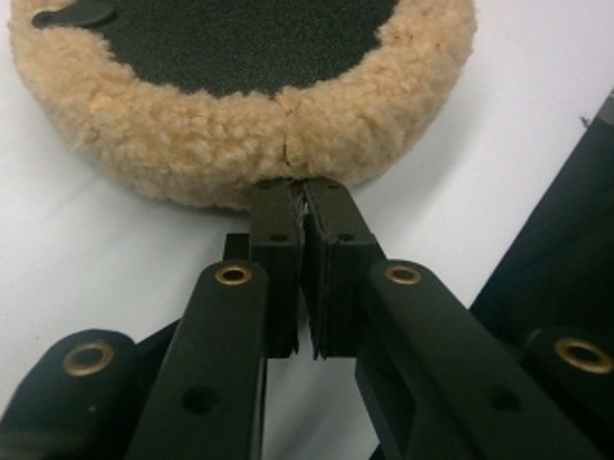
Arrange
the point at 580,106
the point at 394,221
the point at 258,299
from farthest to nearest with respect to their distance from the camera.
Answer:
1. the point at 580,106
2. the point at 394,221
3. the point at 258,299

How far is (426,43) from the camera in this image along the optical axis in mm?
111

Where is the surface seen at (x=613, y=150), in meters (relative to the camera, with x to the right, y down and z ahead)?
(0.098, -0.026, 0.143)

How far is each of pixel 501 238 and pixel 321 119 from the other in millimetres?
62

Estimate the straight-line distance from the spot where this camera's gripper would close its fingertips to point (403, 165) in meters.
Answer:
0.043

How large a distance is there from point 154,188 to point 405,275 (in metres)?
0.068

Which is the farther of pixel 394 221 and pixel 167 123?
pixel 394 221

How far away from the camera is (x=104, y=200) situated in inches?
4.37

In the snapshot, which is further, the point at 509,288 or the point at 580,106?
the point at 580,106

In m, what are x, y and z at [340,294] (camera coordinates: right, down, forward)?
(0.006, 0.012, 0.080)

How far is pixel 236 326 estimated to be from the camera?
6.1 centimetres

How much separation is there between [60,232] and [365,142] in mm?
83

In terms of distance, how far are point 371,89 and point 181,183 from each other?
0.052 meters

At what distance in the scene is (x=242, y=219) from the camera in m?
0.106

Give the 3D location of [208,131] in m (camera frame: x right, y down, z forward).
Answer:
(-0.023, -0.023, 0.095)

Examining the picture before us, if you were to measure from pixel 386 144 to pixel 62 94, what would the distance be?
0.081 m

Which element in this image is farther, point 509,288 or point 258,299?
point 509,288

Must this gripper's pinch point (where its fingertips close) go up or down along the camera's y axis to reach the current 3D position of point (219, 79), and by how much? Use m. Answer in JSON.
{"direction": "up", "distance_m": 0.035}

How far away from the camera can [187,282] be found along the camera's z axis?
4.10 inches

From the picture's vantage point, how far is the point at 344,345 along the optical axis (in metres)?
0.083

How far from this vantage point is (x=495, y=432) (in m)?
0.048

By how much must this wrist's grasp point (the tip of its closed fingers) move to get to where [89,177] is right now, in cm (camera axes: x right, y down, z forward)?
(-5.7, -1.1, 0.6)

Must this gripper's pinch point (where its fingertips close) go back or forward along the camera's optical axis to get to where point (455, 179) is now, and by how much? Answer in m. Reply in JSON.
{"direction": "forward", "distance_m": 0.021}

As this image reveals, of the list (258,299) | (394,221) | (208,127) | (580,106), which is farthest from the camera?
(580,106)

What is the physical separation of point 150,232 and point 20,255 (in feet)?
0.110

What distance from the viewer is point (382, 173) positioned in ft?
0.404

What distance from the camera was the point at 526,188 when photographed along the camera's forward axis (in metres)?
0.130
